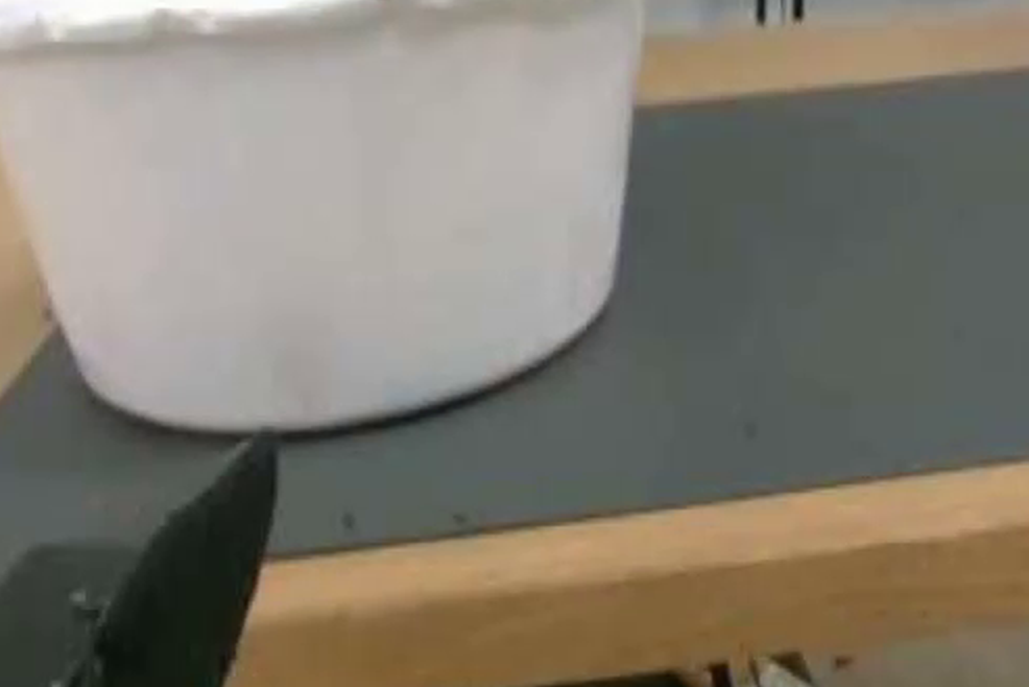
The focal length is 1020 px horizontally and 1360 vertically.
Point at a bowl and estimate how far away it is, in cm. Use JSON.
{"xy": [316, 161], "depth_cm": 25.8}
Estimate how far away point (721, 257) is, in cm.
38.8
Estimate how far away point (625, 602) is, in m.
0.249
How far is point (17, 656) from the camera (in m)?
0.088
